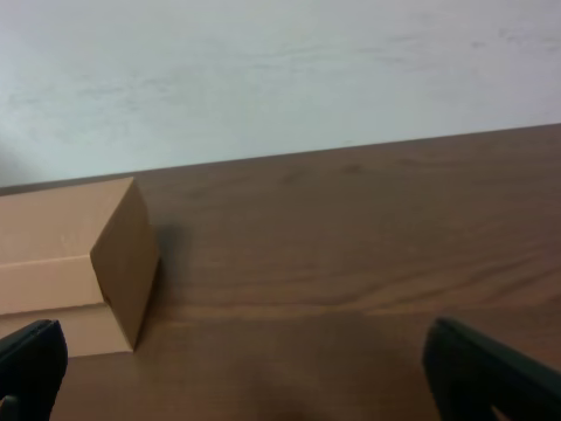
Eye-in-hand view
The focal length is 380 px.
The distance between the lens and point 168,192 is 0.551m.
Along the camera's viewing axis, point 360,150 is 0.605m out.
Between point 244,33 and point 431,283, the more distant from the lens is point 244,33.
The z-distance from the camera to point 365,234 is 0.416m.
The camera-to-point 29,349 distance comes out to 0.077m.
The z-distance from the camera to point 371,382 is 0.267m.
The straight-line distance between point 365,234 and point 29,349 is 0.368m.
